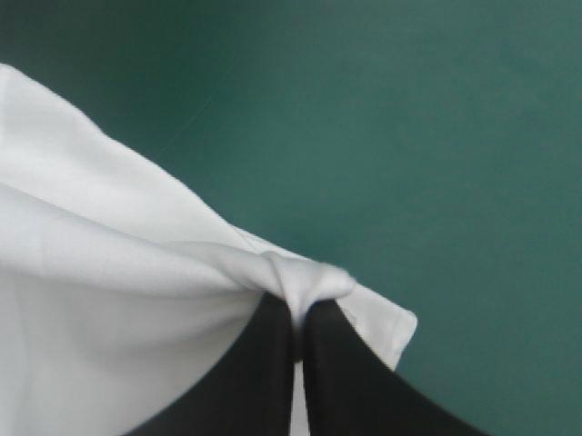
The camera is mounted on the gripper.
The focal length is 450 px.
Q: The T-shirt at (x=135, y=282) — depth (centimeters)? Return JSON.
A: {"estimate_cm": 15.7}
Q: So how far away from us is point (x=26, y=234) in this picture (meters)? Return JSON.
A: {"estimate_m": 0.164}
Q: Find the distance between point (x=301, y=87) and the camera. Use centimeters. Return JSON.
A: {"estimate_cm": 21.7}
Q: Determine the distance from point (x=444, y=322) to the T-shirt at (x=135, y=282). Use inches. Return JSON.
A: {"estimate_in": 5.2}
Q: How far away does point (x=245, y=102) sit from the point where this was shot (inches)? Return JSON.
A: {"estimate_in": 8.5}
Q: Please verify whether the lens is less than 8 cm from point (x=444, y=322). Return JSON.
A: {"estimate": false}
